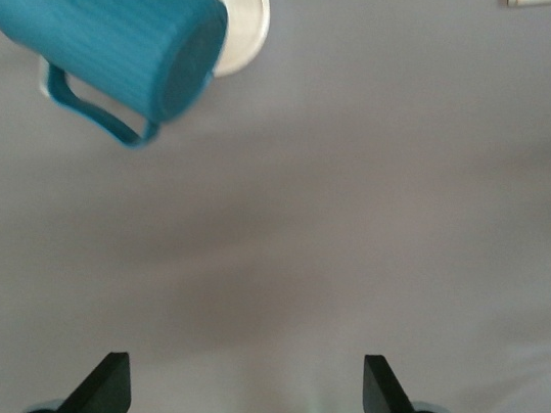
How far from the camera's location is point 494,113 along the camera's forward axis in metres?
0.546

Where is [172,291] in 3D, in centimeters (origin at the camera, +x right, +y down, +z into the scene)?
(-13.9, 11.5, 53.1)

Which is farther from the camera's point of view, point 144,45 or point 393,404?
point 144,45

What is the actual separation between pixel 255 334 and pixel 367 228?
22.7 cm

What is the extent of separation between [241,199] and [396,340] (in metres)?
0.361

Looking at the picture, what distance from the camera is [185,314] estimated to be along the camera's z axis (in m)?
0.547

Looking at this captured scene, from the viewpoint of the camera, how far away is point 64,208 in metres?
0.465

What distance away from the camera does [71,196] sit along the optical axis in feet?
1.517

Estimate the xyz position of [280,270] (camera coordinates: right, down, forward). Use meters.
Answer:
(0.007, 0.090, 0.556)

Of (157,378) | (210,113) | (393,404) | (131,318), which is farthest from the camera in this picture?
(157,378)

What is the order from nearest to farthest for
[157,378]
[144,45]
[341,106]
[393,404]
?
[393,404] < [144,45] < [341,106] < [157,378]

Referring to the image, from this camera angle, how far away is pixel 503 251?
633mm

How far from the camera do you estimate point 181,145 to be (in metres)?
0.471

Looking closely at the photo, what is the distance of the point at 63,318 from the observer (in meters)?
0.510

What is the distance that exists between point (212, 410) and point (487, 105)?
605 millimetres

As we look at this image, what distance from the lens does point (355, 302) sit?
60.2 cm

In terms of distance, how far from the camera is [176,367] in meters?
0.573

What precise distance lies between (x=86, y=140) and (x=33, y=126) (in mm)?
55

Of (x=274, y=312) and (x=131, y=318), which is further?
(x=274, y=312)

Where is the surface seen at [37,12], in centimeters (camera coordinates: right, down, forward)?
(-11.2, -9.1, 18.6)

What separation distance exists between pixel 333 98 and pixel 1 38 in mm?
362

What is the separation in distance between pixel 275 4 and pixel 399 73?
175 millimetres

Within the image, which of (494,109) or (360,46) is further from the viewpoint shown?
(494,109)
